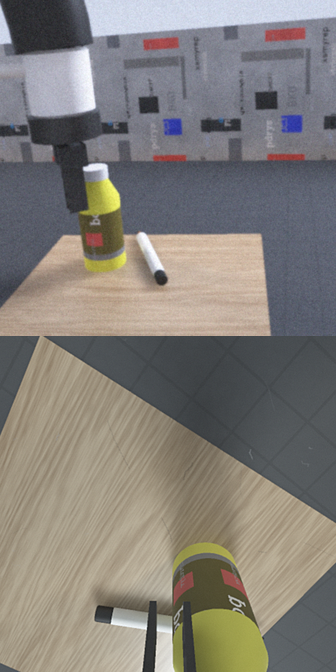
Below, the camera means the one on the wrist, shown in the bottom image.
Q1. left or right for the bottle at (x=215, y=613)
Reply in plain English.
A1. With the gripper as reference, the bottle at (x=215, y=613) sits to the right.

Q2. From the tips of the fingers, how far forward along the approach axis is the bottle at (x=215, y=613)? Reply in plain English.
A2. Only counting the approach direction, the bottle at (x=215, y=613) is forward of the fingertip plane by 9 mm.

